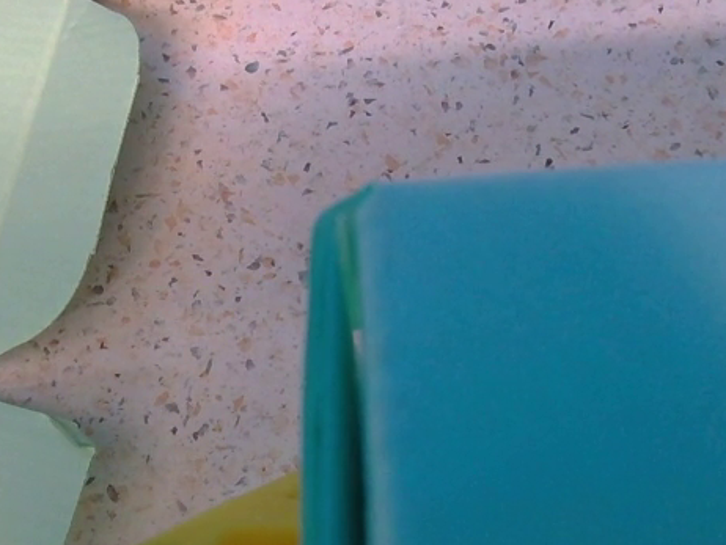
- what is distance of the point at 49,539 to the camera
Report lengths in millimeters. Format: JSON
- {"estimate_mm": 128}
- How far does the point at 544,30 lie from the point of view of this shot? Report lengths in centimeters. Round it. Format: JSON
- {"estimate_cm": 15}
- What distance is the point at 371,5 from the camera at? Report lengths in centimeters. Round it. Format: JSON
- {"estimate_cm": 16}
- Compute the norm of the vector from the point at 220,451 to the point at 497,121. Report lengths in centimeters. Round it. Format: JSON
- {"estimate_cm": 10}
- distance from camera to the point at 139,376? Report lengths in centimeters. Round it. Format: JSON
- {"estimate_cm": 14}
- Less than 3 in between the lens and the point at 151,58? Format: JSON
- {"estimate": false}
